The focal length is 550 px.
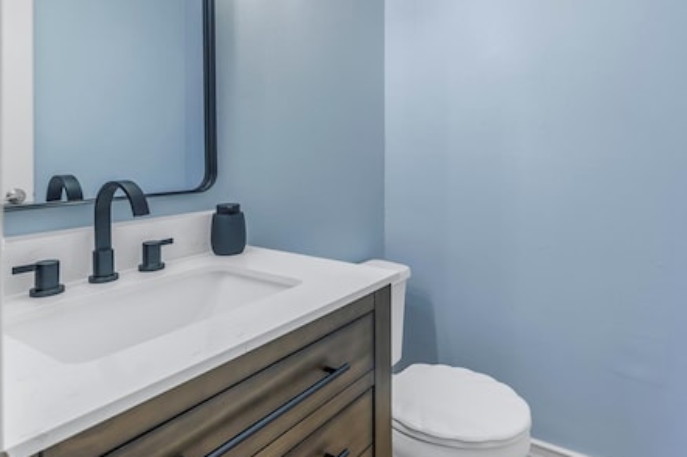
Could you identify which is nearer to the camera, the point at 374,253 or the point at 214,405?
the point at 214,405

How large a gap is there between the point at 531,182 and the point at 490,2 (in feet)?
2.08

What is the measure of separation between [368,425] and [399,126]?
1.27 m

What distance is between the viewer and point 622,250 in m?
1.66

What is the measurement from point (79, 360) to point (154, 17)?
84 cm

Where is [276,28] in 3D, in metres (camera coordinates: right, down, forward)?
(-0.19, -0.60, 1.71)

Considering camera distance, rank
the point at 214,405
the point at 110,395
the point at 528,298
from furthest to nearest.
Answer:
the point at 528,298 → the point at 214,405 → the point at 110,395

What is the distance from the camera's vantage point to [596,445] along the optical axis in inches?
69.4

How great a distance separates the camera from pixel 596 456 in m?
1.77

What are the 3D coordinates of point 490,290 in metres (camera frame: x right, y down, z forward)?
(0.54, 0.23, 1.96)

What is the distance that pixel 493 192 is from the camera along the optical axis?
192cm

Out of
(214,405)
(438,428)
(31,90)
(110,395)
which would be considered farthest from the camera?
(438,428)

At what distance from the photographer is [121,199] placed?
1.35 meters

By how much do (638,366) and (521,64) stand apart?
1068 millimetres

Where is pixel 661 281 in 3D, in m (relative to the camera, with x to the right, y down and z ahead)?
(0.98, 0.16, 1.59)

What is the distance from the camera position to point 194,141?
150 cm

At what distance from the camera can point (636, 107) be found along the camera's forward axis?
1607 millimetres

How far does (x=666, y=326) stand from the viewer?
159cm

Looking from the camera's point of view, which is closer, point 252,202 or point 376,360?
point 376,360

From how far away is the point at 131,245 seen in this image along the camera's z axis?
4.42 feet

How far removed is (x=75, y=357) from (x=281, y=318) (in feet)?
1.34

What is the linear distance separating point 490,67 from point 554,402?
3.94 feet

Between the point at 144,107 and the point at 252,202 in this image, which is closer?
the point at 144,107
